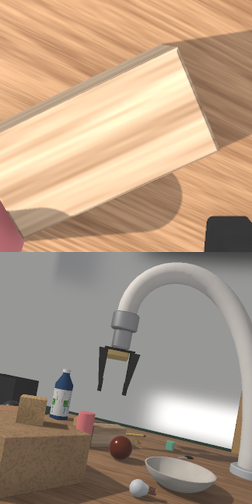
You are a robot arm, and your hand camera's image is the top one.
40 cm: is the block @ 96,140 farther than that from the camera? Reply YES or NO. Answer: NO.
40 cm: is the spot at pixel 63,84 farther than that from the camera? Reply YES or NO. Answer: NO.
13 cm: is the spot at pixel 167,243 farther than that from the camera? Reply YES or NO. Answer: YES.
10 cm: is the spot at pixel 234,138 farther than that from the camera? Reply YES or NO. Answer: YES.
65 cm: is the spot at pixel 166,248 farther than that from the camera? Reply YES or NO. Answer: NO.
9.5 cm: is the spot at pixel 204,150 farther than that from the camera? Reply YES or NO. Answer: YES.
